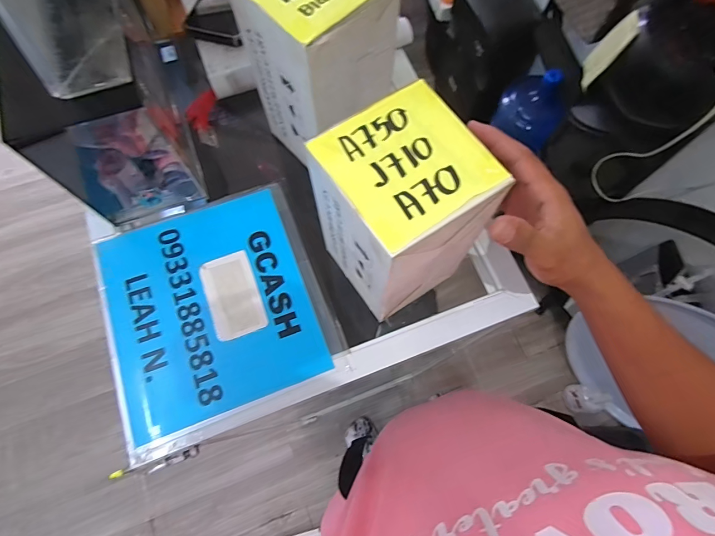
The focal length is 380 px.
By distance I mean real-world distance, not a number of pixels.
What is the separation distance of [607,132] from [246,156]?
793 mm

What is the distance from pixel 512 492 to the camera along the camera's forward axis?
230 mm

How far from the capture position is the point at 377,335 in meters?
0.371

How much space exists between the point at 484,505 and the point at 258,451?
4.018 feet

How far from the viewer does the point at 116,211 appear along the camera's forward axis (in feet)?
1.296

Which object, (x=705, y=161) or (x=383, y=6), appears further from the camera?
(x=705, y=161)

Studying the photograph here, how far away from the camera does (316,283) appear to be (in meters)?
0.389

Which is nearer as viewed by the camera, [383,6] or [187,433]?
[383,6]

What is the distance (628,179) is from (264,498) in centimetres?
139.7

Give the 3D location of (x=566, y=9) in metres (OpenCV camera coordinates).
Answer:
(0.587, -0.720, 1.073)

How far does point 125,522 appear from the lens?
1.154m

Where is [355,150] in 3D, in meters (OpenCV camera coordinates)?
(-0.001, -0.072, 0.239)

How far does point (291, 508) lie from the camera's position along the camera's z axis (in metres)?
1.209

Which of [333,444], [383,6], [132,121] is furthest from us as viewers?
[333,444]

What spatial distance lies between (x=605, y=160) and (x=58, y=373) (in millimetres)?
1906

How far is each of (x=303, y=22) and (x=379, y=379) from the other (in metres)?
1.215

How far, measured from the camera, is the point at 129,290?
0.383 m

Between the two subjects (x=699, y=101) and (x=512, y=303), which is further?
(x=699, y=101)

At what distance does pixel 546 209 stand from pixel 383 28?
194 millimetres

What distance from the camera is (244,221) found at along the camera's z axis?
0.416 metres

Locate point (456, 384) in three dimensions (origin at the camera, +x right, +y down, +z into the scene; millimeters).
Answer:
(364, 429, 1353)

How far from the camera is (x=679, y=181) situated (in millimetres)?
989

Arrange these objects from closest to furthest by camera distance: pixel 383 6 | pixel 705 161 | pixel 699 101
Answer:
pixel 383 6, pixel 699 101, pixel 705 161
